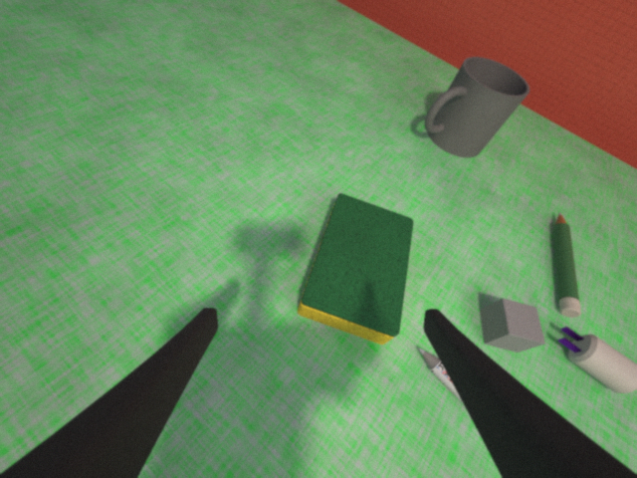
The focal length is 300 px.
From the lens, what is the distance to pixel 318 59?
0.457m

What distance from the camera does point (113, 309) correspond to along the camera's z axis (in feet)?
0.692

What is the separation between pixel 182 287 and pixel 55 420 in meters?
0.100

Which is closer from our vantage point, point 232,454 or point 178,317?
point 232,454

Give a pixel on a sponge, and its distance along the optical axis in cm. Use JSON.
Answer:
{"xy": [360, 271], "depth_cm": 23.3}

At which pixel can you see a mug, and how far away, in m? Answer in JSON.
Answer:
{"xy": [475, 107], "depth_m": 0.338}

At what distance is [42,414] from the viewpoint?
0.568 ft

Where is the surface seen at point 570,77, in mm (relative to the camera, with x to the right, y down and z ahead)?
(431, -276, 513)

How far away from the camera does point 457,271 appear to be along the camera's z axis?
288mm

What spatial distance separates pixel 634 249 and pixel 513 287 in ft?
0.661

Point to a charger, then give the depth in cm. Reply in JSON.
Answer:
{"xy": [601, 361], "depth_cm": 23.8}

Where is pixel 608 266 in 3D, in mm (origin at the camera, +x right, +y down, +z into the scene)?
(321, 30, 332)

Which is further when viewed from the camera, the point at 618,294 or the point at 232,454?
the point at 618,294

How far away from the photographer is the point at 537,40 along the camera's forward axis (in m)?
0.512

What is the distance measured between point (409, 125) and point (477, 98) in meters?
0.091

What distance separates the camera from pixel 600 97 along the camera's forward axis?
50.4 centimetres

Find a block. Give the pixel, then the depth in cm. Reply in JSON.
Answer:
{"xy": [512, 326], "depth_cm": 23.1}

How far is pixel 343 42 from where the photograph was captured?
50.4 cm

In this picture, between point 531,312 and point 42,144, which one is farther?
point 42,144

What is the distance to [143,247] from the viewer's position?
24.0 cm

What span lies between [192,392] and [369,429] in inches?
4.68

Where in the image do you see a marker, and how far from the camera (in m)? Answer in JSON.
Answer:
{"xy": [565, 269], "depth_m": 0.299}
